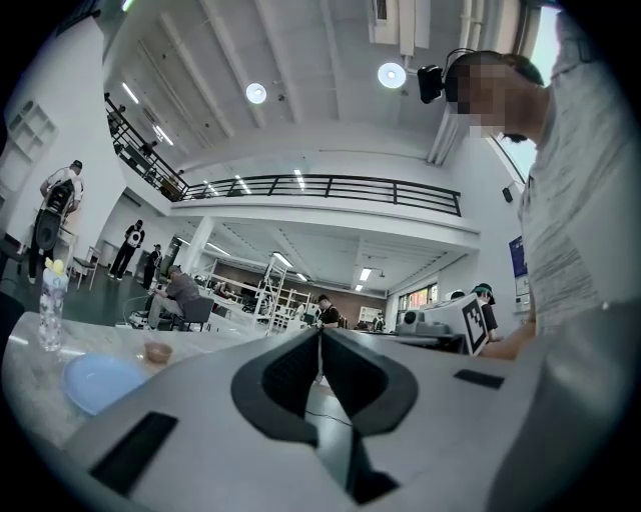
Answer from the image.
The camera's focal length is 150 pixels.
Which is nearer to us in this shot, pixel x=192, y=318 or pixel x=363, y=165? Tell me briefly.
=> Comparing pixel x=192, y=318 and pixel x=363, y=165, the smaller distance from the camera belongs to pixel x=192, y=318.
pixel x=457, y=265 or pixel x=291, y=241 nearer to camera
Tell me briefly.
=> Of pixel x=291, y=241 and pixel x=457, y=265, the one nearer the lens is pixel x=457, y=265.
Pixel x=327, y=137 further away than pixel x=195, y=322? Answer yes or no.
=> yes
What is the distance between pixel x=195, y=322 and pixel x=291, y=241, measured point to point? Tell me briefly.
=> Going straight from pixel x=195, y=322 to pixel x=291, y=241 covers 2.88 meters.
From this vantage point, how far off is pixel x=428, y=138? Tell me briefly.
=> The distance between the lens and pixel x=428, y=138 is 3.01 meters.
